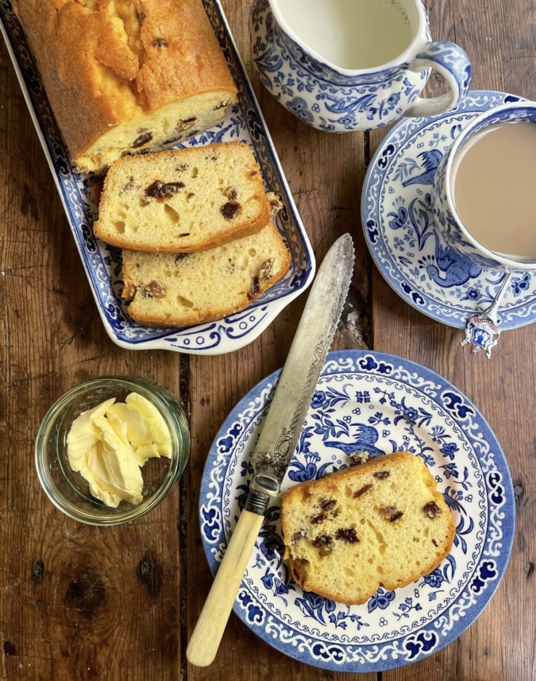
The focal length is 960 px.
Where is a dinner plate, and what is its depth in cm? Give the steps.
Location: (322, 448)
Endpoints: (330, 669), (403, 361)
Apparent span = √((403 − 330)² + (669 − 361)²) = 317 px
Real span ≈ 19.2 cm
Depth = focal length × real span ÷ apparent span = 960 × 19.2 ÷ 317 = 58.1 cm
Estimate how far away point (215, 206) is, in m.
0.57
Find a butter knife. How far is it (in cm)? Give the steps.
Location: (278, 438)
Endpoints: (199, 663), (349, 237)
Apparent span = √((349 − 199)² + (663 − 237)²) = 452 px
Real span ≈ 27.0 cm
Depth = focal length × real span ÷ apparent span = 960 × 27.0 ÷ 452 = 57.3 cm
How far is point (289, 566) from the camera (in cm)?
57.6
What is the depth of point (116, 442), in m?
0.54
